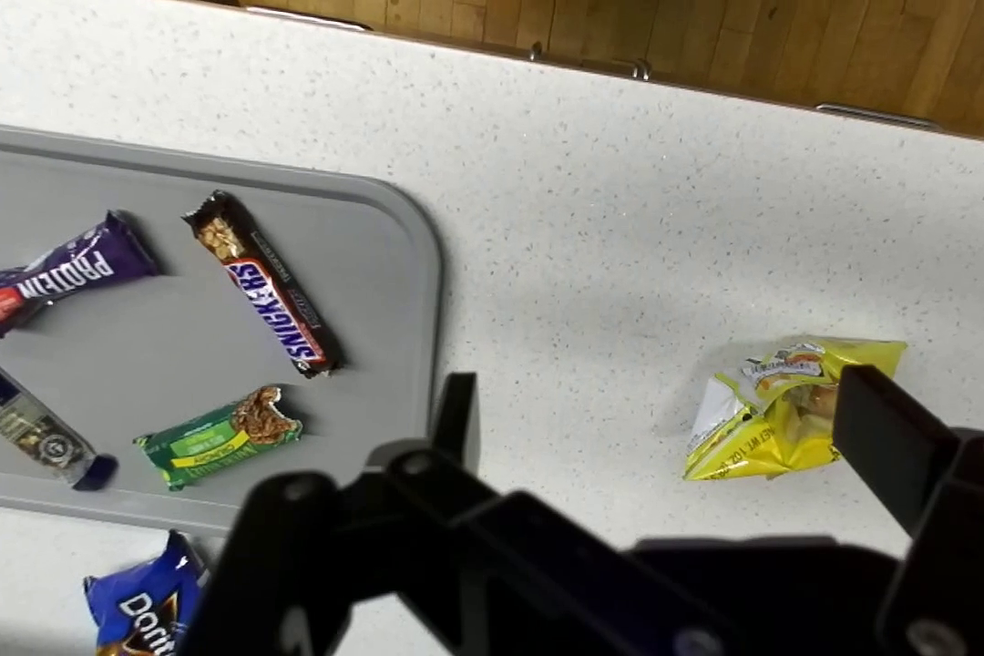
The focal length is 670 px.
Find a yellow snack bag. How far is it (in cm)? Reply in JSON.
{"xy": [763, 446], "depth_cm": 39.1}
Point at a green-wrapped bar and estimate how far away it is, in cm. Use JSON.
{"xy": [209, 446], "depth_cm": 48.0}
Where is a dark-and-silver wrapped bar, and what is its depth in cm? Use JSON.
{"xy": [21, 414], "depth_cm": 49.0}
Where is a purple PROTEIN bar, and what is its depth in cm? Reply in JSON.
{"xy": [54, 274], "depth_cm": 42.6}
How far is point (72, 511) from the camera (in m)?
0.527
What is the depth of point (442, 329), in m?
0.464
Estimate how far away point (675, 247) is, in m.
0.430
